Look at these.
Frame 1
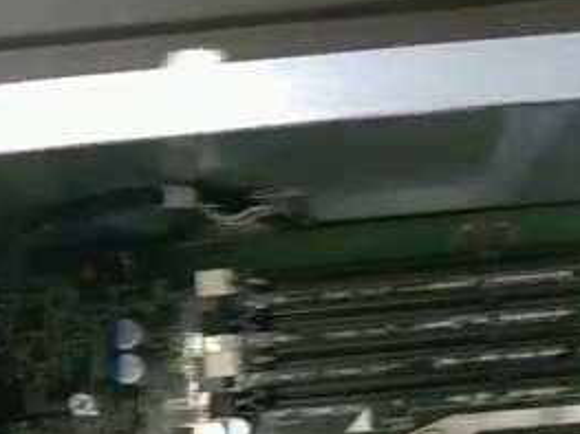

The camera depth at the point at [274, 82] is 8.7 cm.
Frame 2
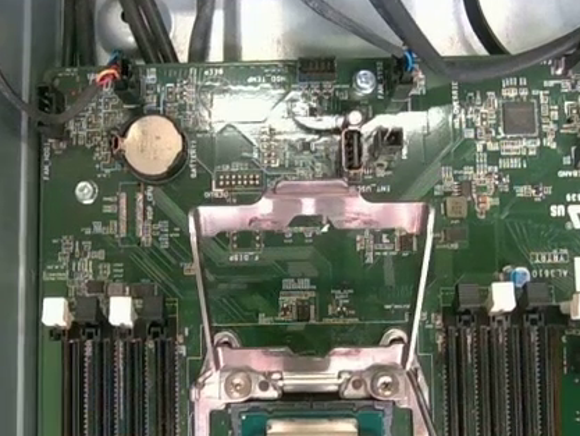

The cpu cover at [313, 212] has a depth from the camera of 17.8 cm.
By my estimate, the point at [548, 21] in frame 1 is 8.4 cm from the camera.
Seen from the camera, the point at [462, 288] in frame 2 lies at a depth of 17.6 cm.
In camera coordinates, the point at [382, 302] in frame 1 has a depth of 22.8 cm.
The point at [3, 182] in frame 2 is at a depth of 16.9 cm.
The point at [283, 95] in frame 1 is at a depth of 8.7 cm.
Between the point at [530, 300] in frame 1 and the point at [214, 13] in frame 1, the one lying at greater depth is the point at [530, 300] in frame 1.
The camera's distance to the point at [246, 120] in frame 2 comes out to 18.9 cm.
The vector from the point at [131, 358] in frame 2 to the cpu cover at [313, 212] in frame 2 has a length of 7.5 cm.
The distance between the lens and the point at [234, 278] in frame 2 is 18.1 cm.
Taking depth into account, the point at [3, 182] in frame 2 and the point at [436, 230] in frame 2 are 13.7 cm apart.
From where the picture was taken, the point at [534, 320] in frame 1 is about 22.2 cm away.
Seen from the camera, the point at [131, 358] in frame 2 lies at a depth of 17.5 cm.
